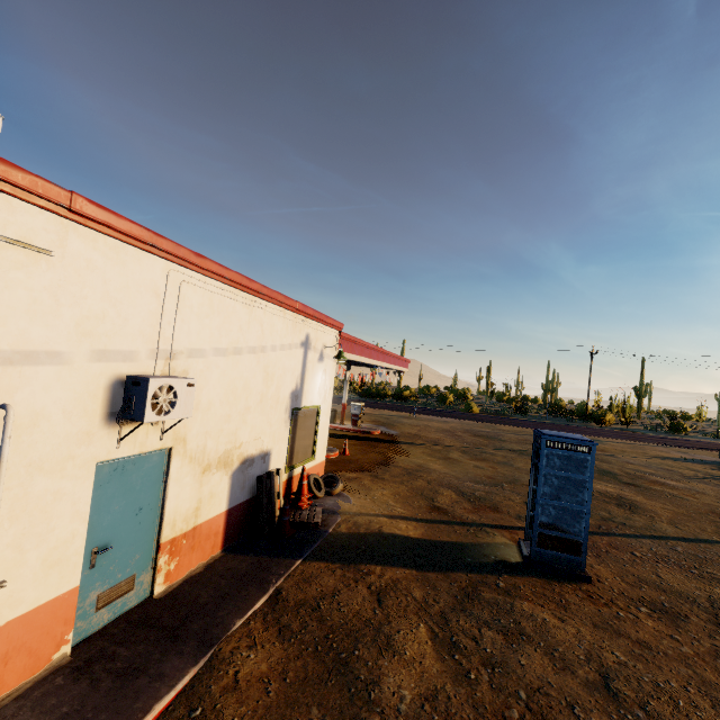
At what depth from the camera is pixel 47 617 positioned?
12.7ft

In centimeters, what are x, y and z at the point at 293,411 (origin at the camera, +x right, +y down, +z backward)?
(-163, 125, -877)

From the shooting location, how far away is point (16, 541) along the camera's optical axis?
352 cm

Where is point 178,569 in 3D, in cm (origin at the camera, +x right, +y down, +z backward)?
(-285, 329, -564)

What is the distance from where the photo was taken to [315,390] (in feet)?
32.8

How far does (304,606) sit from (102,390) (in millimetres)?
4164

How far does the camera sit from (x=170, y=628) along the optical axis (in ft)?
15.4

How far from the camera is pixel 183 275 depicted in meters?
5.18

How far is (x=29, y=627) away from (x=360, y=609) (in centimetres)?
398

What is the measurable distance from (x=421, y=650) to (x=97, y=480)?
4674 mm

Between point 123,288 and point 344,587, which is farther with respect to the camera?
point 344,587

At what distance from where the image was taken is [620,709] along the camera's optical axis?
13.9ft

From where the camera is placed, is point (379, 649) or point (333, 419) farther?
point (333, 419)

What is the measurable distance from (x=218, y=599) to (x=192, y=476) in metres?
1.83

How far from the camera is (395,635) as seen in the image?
197 inches

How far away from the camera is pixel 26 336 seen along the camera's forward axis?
3.44 m

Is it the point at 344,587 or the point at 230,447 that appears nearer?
the point at 344,587

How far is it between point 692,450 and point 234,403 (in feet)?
108

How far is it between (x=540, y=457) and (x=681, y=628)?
3225 millimetres

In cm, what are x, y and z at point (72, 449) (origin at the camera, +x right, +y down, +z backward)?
(-315, 98, -394)

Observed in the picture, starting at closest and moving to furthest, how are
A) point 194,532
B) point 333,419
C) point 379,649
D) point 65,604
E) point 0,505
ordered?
point 0,505
point 65,604
point 379,649
point 194,532
point 333,419

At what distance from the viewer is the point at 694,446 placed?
27391 mm

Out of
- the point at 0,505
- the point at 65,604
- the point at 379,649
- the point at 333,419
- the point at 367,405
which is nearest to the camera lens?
the point at 0,505
